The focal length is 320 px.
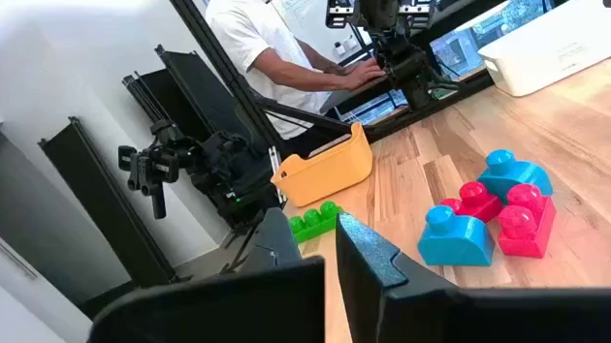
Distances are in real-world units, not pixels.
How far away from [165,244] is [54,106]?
156.1 cm

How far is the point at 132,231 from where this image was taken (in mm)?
2641

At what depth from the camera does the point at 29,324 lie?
2026 mm

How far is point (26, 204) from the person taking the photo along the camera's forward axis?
2772 mm

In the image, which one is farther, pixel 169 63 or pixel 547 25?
pixel 169 63

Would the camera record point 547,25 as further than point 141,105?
No

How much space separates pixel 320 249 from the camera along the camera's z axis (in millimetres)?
474

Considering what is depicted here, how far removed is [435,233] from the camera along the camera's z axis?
0.979ft

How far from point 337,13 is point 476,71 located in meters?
0.376

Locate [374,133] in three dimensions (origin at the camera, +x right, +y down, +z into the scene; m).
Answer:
(0.166, -0.091, 0.752)

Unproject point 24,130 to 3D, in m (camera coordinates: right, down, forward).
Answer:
(-2.301, -0.337, 2.601)

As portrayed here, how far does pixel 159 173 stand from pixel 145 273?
2.539 m

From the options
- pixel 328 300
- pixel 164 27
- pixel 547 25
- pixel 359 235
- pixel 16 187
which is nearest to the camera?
pixel 359 235

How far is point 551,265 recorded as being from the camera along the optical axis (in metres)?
0.253

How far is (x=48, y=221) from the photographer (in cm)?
283.7

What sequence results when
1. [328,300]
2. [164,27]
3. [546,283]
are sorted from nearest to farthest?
[546,283] < [328,300] < [164,27]

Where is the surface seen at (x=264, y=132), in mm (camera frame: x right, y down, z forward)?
(-103, -99, 797)

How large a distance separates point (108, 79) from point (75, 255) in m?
1.656

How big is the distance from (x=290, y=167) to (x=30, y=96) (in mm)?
2849

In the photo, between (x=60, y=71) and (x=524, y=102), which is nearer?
(x=524, y=102)

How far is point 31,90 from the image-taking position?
2.505m

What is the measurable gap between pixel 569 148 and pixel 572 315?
0.419m

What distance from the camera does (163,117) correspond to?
9.473 ft
